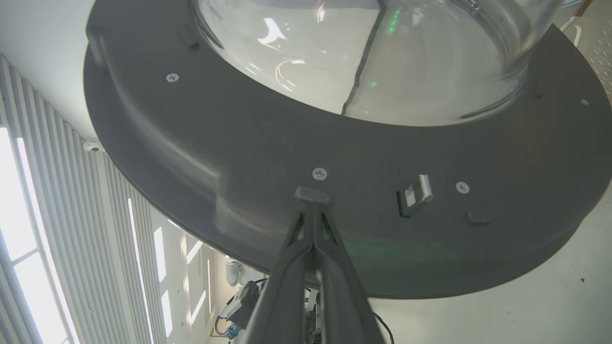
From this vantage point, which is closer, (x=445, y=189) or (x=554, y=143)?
(x=445, y=189)

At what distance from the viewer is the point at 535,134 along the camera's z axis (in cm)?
14.7

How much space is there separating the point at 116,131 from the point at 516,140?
23.5cm

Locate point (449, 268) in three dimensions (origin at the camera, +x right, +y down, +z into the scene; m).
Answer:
(0.068, 0.046, 0.111)

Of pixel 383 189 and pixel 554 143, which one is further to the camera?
pixel 554 143

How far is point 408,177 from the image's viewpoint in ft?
0.413

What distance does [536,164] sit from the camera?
13.7cm

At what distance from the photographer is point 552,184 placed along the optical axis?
132 millimetres

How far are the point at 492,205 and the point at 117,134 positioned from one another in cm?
20.5

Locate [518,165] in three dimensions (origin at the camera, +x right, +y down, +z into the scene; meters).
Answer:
(0.124, -0.003, 0.135)

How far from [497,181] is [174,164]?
0.567 ft

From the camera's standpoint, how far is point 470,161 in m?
0.134

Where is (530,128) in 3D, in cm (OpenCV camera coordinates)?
(14.7, -2.8, 15.0)

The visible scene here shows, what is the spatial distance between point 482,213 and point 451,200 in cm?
1.7

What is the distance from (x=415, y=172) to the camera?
128mm

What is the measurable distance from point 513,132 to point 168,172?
20.4 cm

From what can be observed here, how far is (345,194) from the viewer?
0.386 feet

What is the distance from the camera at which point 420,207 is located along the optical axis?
4.62 inches

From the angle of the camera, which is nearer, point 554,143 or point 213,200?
point 213,200

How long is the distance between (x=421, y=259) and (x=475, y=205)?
43 millimetres

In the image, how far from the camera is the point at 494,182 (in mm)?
129
